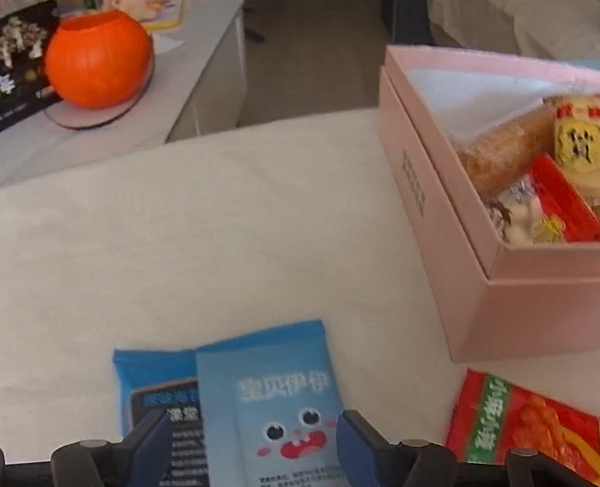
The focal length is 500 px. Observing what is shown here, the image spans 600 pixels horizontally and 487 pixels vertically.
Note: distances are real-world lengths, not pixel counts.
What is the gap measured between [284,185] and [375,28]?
6.800ft

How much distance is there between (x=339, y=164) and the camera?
0.32 meters

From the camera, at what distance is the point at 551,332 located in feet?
0.64

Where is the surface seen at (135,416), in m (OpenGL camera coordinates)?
(-0.064, -0.067, -0.178)

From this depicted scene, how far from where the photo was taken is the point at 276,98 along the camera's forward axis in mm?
1552

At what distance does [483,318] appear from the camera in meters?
0.19

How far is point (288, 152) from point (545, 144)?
16.3 centimetres

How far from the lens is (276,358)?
0.645 ft

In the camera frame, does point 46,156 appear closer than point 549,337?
No

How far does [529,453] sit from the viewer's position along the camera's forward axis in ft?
0.30

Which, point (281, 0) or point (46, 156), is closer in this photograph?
point (46, 156)

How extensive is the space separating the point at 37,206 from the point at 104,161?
0.191ft

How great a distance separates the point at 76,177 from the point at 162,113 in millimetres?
350

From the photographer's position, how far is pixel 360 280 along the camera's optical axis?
24.0 centimetres

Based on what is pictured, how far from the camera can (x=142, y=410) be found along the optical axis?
0.592ft

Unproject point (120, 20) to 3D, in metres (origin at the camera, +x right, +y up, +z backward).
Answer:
(-0.232, 0.308, -0.594)

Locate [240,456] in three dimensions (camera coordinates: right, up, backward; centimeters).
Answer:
(-2.0, -7.4, -16.3)

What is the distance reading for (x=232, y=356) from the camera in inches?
7.78

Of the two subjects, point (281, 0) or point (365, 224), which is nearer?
point (365, 224)

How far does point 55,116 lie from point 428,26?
1.65 meters

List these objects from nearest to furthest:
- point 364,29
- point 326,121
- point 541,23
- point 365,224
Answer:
point 365,224 < point 326,121 < point 541,23 < point 364,29

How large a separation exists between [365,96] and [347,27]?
29.37 inches

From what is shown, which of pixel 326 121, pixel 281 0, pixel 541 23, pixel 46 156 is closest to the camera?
pixel 326 121
